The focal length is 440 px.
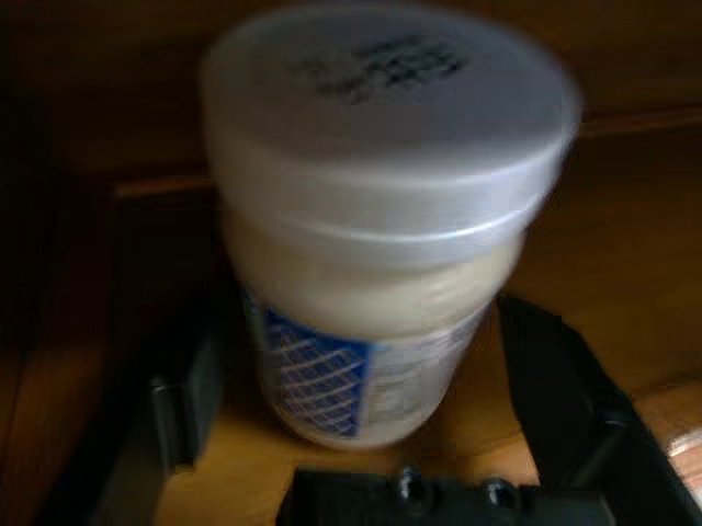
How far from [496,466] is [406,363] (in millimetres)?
52

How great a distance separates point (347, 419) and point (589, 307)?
0.11 m

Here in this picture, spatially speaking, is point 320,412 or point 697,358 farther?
point 697,358

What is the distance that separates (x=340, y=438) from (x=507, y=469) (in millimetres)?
46

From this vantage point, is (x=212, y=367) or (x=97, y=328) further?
(x=97, y=328)

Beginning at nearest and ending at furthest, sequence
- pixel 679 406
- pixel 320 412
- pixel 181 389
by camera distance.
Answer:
pixel 181 389
pixel 320 412
pixel 679 406

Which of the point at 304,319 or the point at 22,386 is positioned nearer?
the point at 304,319

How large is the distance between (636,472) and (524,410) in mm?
27

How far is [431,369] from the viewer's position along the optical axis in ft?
0.31

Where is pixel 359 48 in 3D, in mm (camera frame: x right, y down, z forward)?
(1, -36, 72)

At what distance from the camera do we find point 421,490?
6.0 cm

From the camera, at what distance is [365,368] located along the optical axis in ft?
0.29

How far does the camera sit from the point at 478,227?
6.4cm

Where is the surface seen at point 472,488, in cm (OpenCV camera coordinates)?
(1.7, 3.2, 6.2)

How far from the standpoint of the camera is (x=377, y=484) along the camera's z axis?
0.06 meters

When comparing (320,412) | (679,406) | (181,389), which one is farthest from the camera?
(679,406)

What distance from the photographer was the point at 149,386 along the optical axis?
71 mm

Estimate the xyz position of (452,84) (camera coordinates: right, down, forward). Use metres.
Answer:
(0.016, -0.028, 0.066)

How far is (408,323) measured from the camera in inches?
3.04

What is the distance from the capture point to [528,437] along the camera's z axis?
9.1 cm

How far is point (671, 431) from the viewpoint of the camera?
0.13 m

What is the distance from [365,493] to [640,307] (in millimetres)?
151
